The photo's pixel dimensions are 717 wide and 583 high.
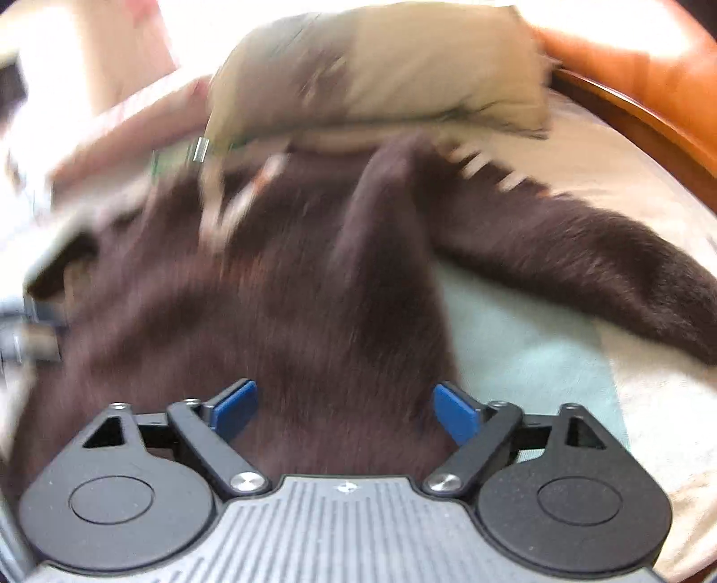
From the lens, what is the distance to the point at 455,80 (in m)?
0.424

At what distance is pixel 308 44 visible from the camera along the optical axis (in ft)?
1.528

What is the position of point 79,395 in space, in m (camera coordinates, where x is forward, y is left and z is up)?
(0.234, 0.254, -0.084)

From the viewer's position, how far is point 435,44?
40.7cm

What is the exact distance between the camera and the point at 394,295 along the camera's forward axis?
0.230 m

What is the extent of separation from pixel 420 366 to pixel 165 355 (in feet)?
0.650

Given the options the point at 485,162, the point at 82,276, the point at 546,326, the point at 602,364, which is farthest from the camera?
the point at 82,276

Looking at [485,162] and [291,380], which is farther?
[485,162]

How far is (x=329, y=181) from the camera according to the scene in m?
0.372

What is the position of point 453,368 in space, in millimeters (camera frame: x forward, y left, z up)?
(184, -61, -35)

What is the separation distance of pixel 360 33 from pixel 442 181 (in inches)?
14.97

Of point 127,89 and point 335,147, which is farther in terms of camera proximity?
point 127,89

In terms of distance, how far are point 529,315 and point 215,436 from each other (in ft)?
0.682

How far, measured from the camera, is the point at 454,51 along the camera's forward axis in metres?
0.402

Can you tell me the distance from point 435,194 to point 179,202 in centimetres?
30.6

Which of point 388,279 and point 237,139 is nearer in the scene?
point 388,279

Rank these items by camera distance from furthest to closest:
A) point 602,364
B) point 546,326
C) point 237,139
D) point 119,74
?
point 119,74 > point 237,139 > point 546,326 > point 602,364

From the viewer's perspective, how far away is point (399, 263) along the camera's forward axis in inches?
9.70

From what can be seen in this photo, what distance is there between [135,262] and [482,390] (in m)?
0.410

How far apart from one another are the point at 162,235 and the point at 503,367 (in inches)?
16.03

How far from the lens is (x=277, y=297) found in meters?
0.259

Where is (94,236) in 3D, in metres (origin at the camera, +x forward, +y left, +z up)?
(0.386, 0.375, 0.104)

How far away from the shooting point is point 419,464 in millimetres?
151
